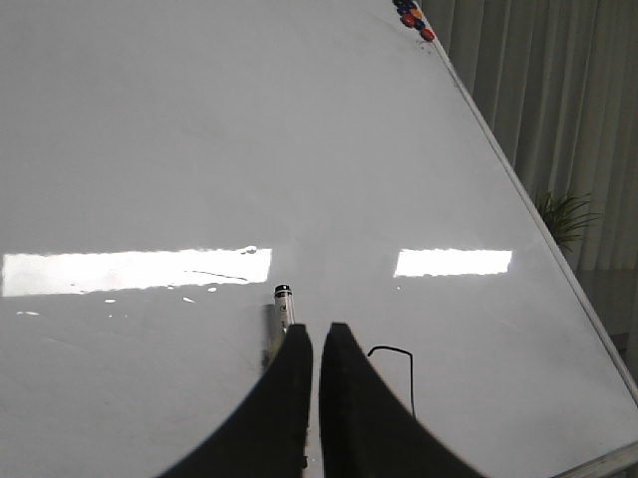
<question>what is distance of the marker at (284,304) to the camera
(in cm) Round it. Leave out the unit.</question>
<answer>41</answer>
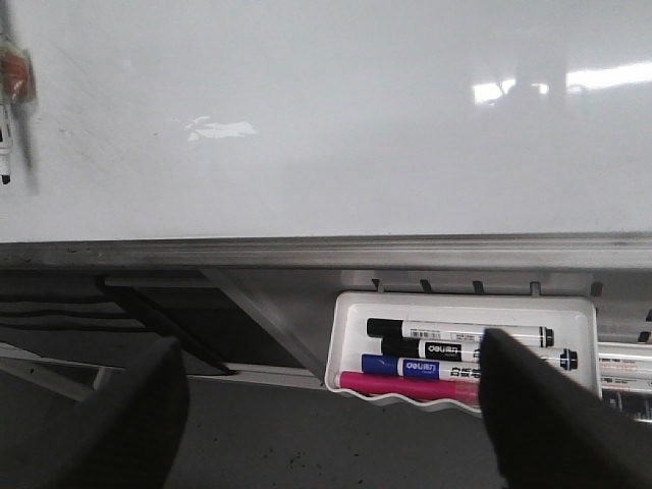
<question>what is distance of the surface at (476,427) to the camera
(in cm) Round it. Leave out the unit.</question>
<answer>100</answer>
